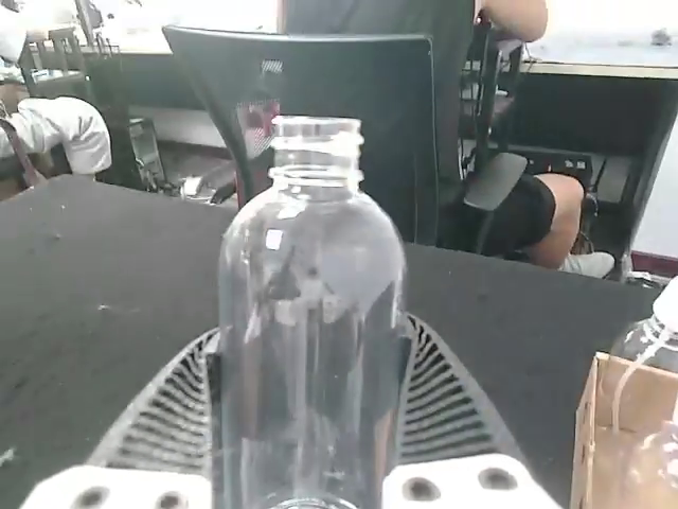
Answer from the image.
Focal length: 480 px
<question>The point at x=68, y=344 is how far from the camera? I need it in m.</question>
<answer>0.399 m</answer>
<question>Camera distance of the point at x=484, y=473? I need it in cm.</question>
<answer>9.3 cm</answer>
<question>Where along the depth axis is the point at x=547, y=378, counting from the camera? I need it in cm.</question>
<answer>33.1 cm</answer>
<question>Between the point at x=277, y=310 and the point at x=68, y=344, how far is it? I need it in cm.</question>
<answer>34.6 cm</answer>
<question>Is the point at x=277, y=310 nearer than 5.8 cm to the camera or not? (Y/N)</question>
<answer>N</answer>
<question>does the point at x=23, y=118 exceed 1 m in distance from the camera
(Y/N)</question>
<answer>Y</answer>
